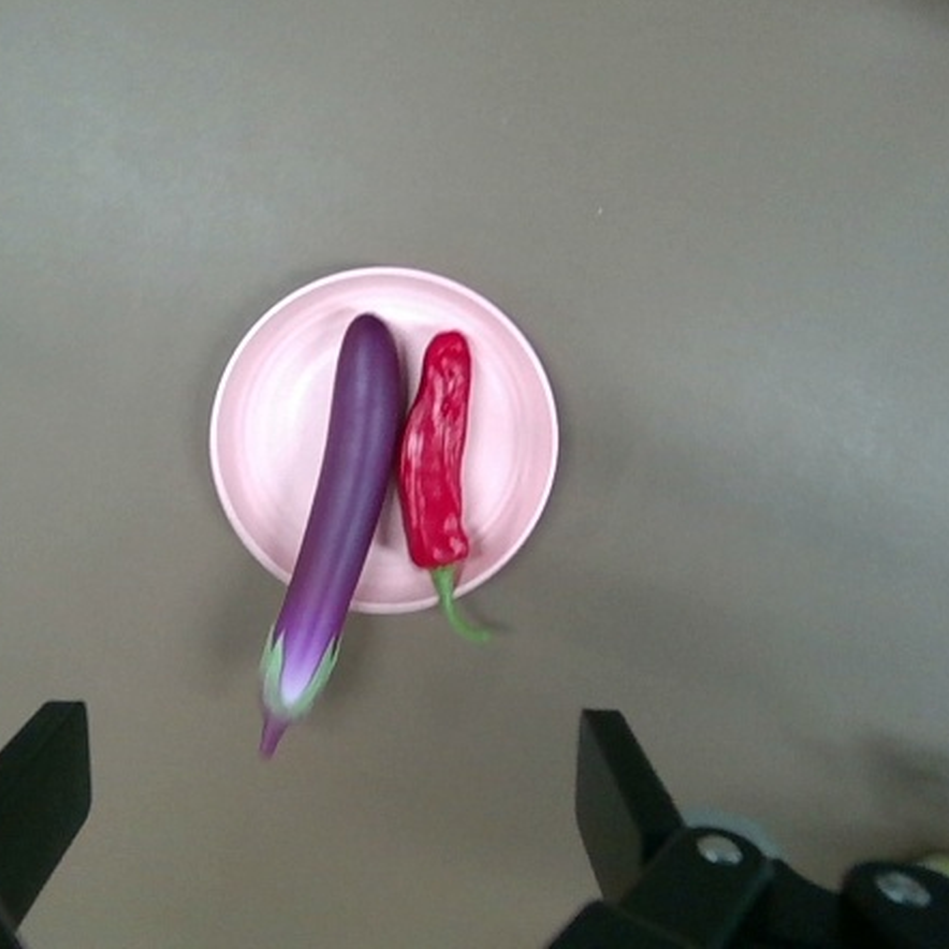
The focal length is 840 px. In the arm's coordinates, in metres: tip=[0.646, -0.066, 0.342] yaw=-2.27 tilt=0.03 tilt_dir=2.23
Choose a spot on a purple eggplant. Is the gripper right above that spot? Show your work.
Purple eggplant: at (342, 499)
Going straight down, the gripper lands at: (372, 493)
Error right in the image ≈ -0.016 m
Error up in the image ≈ -0.003 m
Image right, in the arm's axes = (cos(yaw), sin(yaw)) = (cos(-2.27), sin(-2.27)) = (-0.644, -0.765)
Image up, in the arm's axes = (-sin(yaw), cos(yaw)) = (0.765, -0.644)
Move = error right * image right + error up * image up = -0.016 * (-0.644, -0.765) + (-0.003) * (0.765, -0.644) = (0.008, 0.014) m
New position = tip + move = (0.646, -0.066) + (0.008, 0.014) = (0.654, -0.052) m
Length of the move = sqrt(0.008^2 + 0.014^2) = 0.016 m
Lined up (within 0.02 m)? 0.016 < 0.02, so yes
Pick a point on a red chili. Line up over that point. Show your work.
Red chili: at (434, 454)
Going straight down, the gripper lands at: (372, 493)
Error right in the image ≈ 0.036 m
Error up in the image ≈ 0.020 m
Image right, in the arm's axes = (cos(yaw), sin(yaw)) = (cos(-2.27), sin(-2.27)) = (-0.644, -0.765)
Image up, in the arm's axes = (-sin(yaw), cos(yaw)) = (0.765, -0.644)
Move = error right * image right + error up * image up = 0.036 * (-0.644, -0.765) + 0.020 * (0.765, -0.644) = (-0.008, -0.040) m
New position = tip + move = (0.646, -0.066) + (-0.008, -0.040) = (0.638, -0.106) m
Length of the move = sqrt((-0.008)^2 + (-0.040)^2) = 0.041 m
Lined up already (within 0.02 m)? 0.041 >= 0.02, so no
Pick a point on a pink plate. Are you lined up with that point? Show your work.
Pink plate: at (275, 421)
Going straight down, the gripper lands at: (372, 493)
Error right in the image ≈ -0.058 m
Error up in the image ≈ 0.036 m
Image right, in the arm's axes = (cos(yaw), sin(yaw)) = (cos(-2.27), sin(-2.27)) = (-0.644, -0.765)
Image up, in the arm's axes = (-sin(yaw), cos(yaw)) = (0.765, -0.644)
Move = error right * image right + error up * image up = -0.058 * (-0.644, -0.765) + 0.036 * (0.765, -0.644) = (0.065, 0.021) m
New position = tip + move = (0.646, -0.066) + (0.065, 0.021) = (0.711, -0.045) m
Length of the move = sqrt(0.065^2 + 0.021^2) = 0.068 m
Lined up (within 0.02 m)? 0.068 >= 0.02, so no
